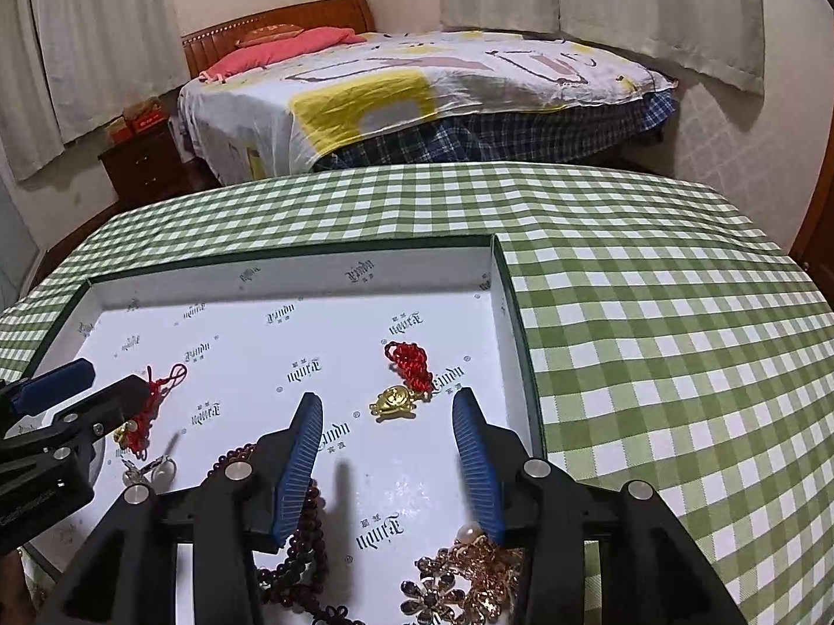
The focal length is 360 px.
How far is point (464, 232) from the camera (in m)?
0.270
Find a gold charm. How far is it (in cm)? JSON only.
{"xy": [394, 402], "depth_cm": 15.8}
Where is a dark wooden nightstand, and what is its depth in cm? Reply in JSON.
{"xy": [147, 172], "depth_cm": 162.1}
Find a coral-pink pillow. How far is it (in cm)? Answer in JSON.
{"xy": [316, 40], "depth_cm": 158.8}
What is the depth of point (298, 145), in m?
0.406
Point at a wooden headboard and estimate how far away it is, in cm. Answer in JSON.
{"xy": [206, 45], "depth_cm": 159.4}
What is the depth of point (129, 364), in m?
0.200
